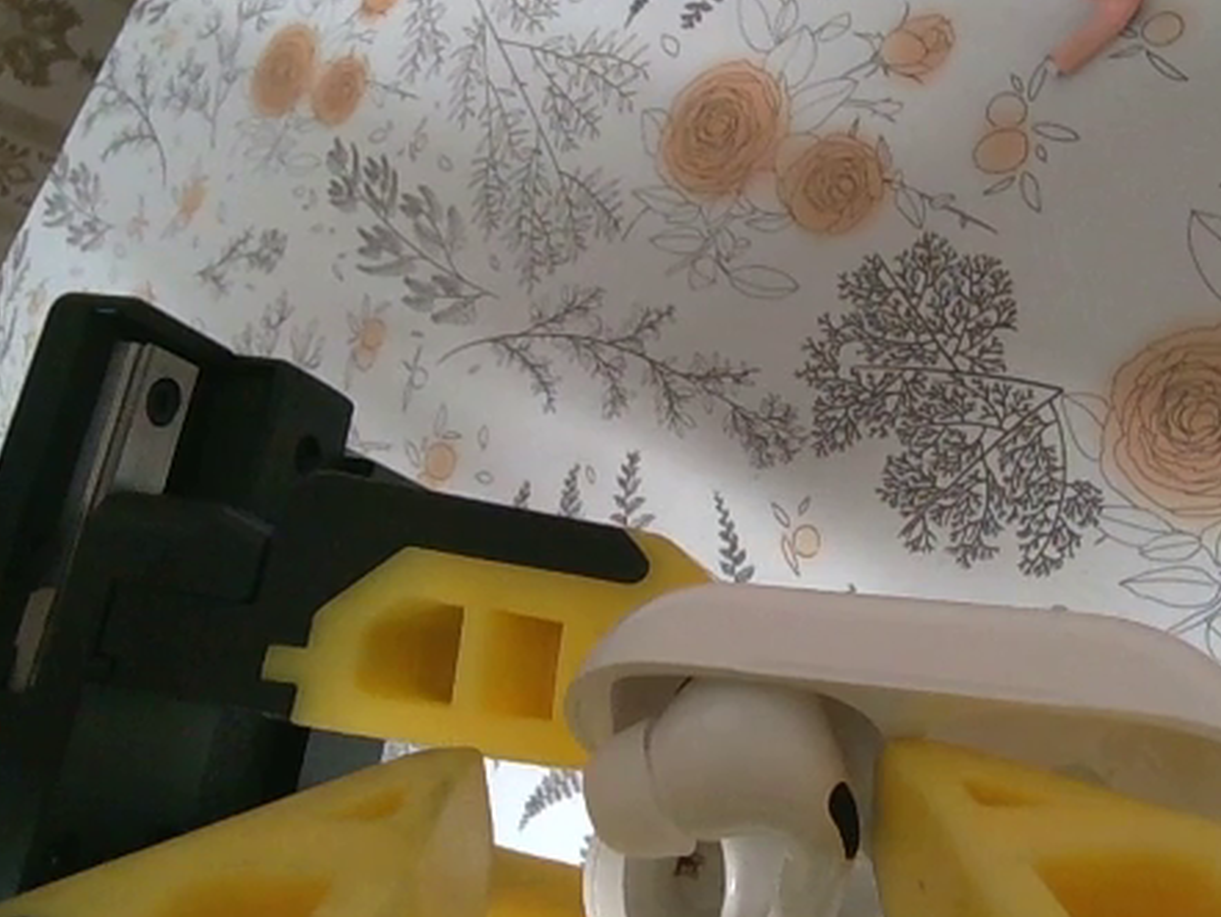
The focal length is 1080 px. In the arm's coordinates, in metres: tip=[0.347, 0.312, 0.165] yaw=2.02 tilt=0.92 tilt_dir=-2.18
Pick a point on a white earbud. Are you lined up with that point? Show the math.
White earbud: at (736, 805)
Spot straight below the gripper: (684, 794)
Offset right in the image ≈ 0.008 m
Offset up in the image ≈ 0.000 m
Image right, in the arm's axes = (cos(yaw), sin(yaw)) = (cos(2.02), sin(2.02)) = (-0.434, 0.901)
Image up, in the arm's axes = (-sin(yaw), cos(yaw)) = (-0.901, -0.434)
Move = offset right × image right + offset up × image up = 0.008 × (-0.434, 0.901) + 0.000 × (-0.901, -0.434) = (-0.003, 0.007) m
New position = tip + move = (0.347, 0.312) + (-0.003, 0.007) = (0.344, 0.319) m
Length of the move = √((-0.003)² + 0.007²) = 0.008 m
Lined up (within 0.02 m)? 0.008 < 0.02, so yes
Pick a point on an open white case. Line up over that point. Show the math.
Open white case: at (940, 689)
Spot straight below the gripper: (684, 794)
Offset right in the image ≈ 0.023 m
Offset up in the image ≈ 0.008 m
Image right, in the arm's axes = (cos(yaw), sin(yaw)) = (cos(2.02), sin(2.02)) = (-0.434, 0.901)
Image up, in the arm's axes = (-sin(yaw), cos(yaw)) = (-0.901, -0.434)
Move = offset right × image right + offset up × image up = 0.023 × (-0.434, 0.901) + 0.008 × (-0.901, -0.434) = (-0.017, 0.017) m
New position = tip + move = (0.347, 0.312) + (-0.017, 0.017) = (0.330, 0.329) m
Length of the move = √((-0.017)² + 0.017²) = 0.024 m
Lined up before the move (within 0.02 m)? 0.024 ≥ 0.02, so no
